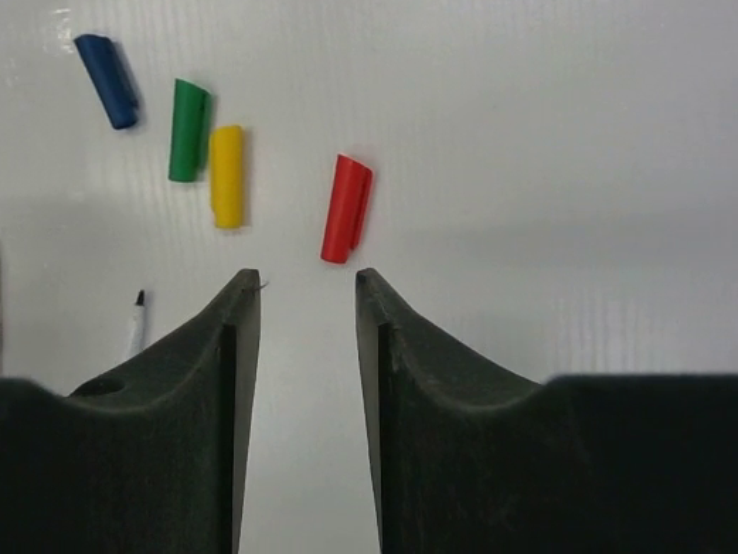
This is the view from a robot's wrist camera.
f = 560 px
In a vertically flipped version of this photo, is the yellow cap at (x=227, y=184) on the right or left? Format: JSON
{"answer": "left"}
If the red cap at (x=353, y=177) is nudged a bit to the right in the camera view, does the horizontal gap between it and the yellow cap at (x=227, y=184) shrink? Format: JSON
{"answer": "no"}
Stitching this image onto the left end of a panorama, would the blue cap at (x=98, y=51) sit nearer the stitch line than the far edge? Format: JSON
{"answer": "no"}
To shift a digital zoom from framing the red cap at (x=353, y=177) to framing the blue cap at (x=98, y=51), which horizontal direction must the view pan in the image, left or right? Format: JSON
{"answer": "left"}
